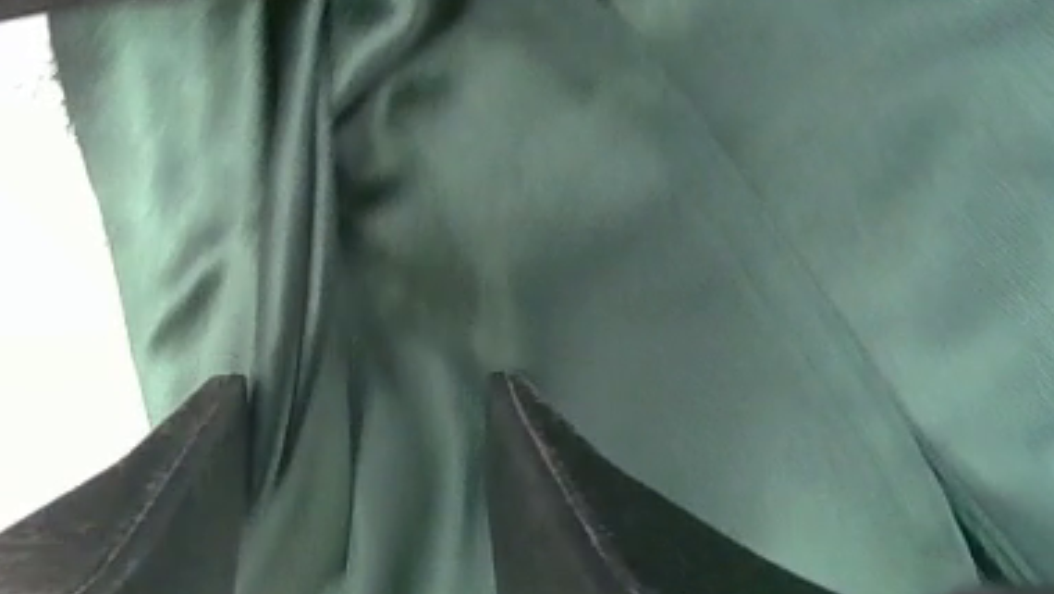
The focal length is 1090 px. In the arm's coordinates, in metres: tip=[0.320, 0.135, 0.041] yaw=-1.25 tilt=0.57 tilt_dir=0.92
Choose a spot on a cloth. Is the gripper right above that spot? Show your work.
Cloth: at (758, 73)
Spot straight below the gripper: (417, 329)
Gap right in the image: about 0.045 m
Gap up in the image: about 0.042 m
Image right, in the arm's axes = (cos(yaw), sin(yaw)) = (cos(-1.25), sin(-1.25)) = (0.315, -0.949)
Image up, in the arm's axes = (-sin(yaw), cos(yaw)) = (0.949, 0.315)
Move = gap right * image right + gap up * image up = 0.045 * (0.315, -0.949) + 0.042 * (0.949, 0.315) = (0.054, -0.029) m
New position = tip + move = (0.320, 0.135) + (0.054, -0.029) = (0.374, 0.106) m
Length of the move = sqrt(0.054^2 + (-0.029)^2) = 0.061 m
Lined up (within 0.02 m)? 0.061 >= 0.02, so no
